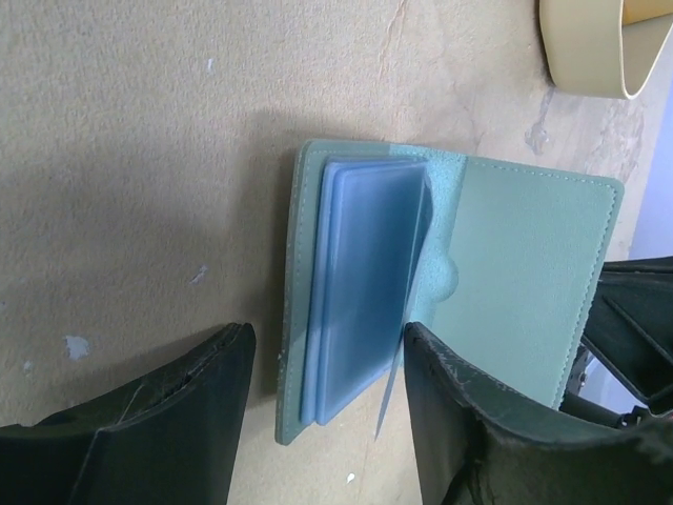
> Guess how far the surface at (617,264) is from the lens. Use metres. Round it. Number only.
0.22
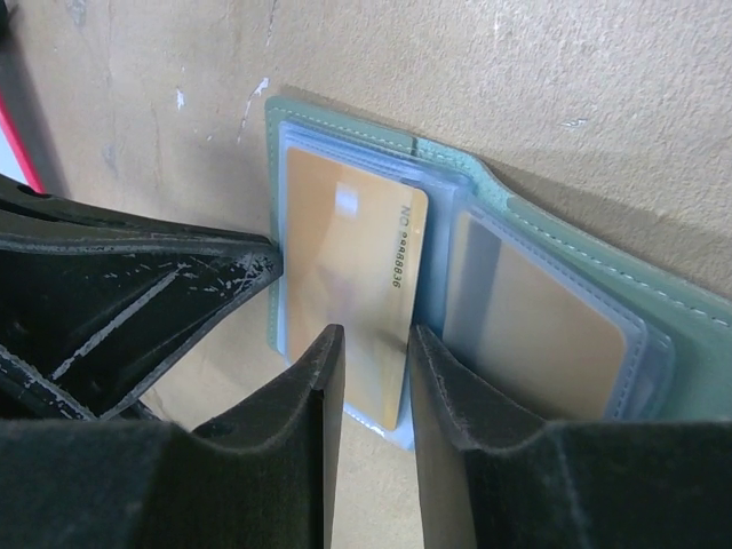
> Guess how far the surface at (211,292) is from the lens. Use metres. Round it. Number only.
0.17
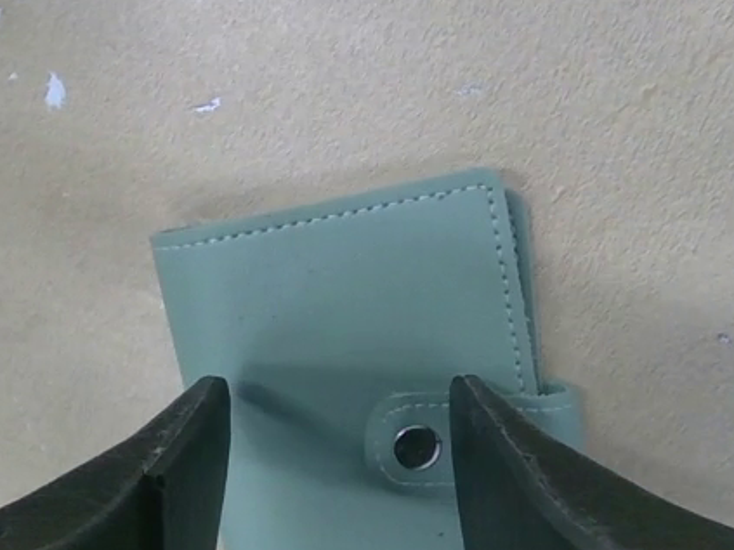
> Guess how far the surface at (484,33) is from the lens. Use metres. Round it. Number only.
0.15
